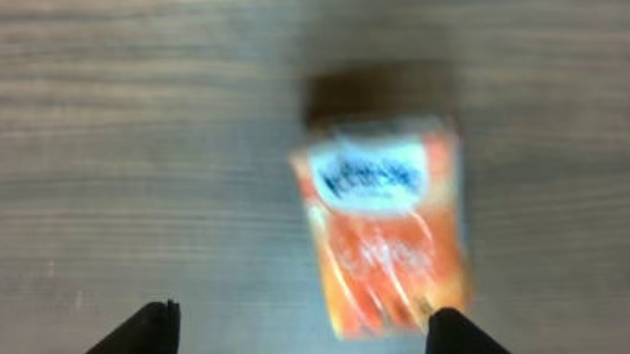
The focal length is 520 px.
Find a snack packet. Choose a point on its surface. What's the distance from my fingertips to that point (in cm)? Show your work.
Where the fingertips would meet: pixel (301, 332), depth ≈ 9.5 cm
Snack packet: pixel (375, 169), depth ≈ 15.6 cm
Ahead = object depth - fingertip depth = 15.6 - 9.5 = 6.1 cm
Right of the fingertips ≈ 2.2 cm
Down from the fingertips ≈ -2.7 cm
Distance = √(ahead² + right² + down²) = √(6.1² + 2.2² + (-2.7)²) = 7.0 cm
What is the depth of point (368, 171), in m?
0.156
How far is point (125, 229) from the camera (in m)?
0.208
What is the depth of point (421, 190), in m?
0.158
